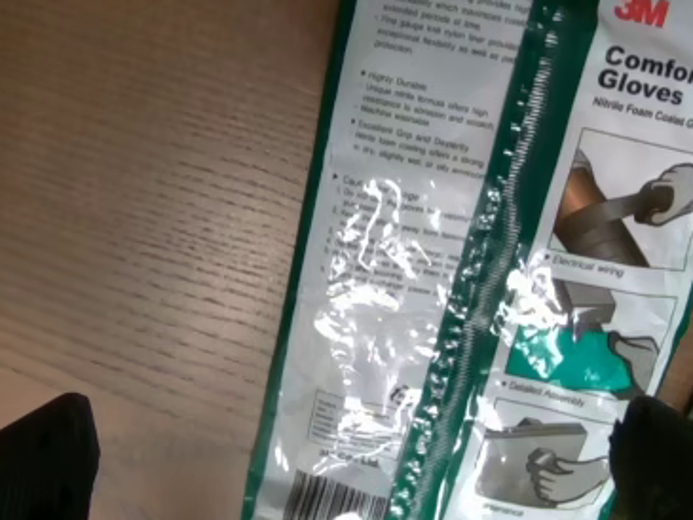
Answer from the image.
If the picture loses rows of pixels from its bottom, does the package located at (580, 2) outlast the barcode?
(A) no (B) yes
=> B
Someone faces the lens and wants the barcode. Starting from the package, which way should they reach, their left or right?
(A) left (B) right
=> B
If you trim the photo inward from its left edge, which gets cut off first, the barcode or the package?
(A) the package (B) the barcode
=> B
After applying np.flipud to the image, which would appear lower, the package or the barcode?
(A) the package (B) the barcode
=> A
